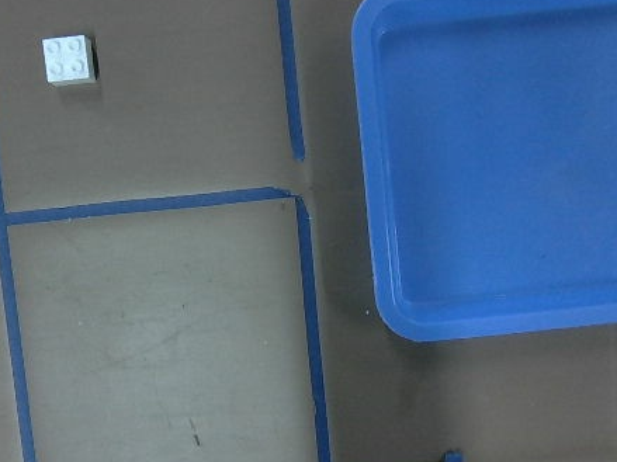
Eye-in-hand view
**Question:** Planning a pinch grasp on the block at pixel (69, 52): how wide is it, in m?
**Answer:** Around 0.035 m, I'd say.

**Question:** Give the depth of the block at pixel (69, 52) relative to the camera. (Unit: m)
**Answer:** I'd estimate 0.493 m.

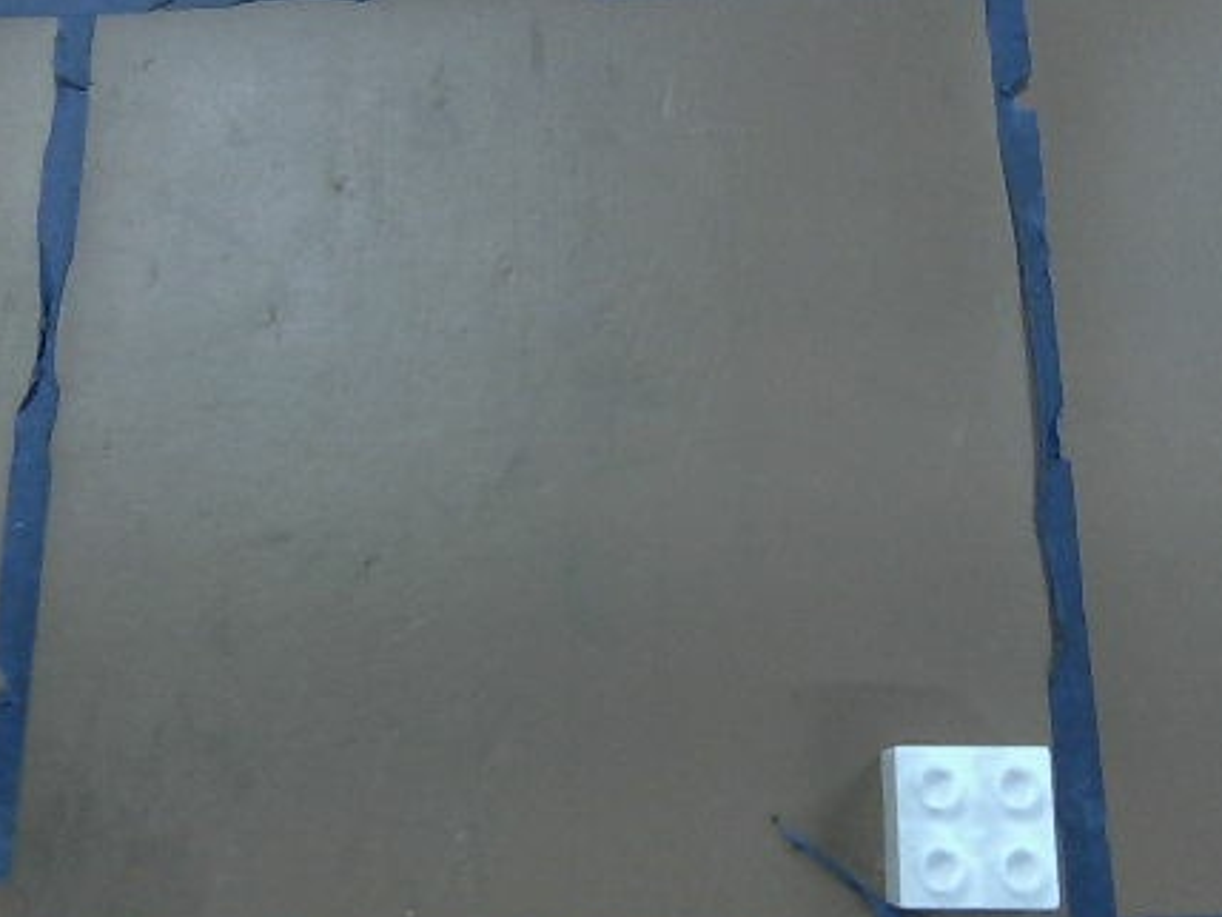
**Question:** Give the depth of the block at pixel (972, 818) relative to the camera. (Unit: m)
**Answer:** I'd estimate 0.267 m.

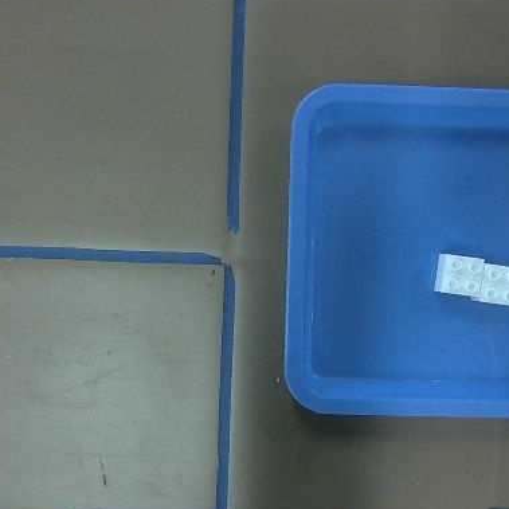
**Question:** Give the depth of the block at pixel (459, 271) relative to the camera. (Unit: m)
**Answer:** I'd estimate 0.518 m.

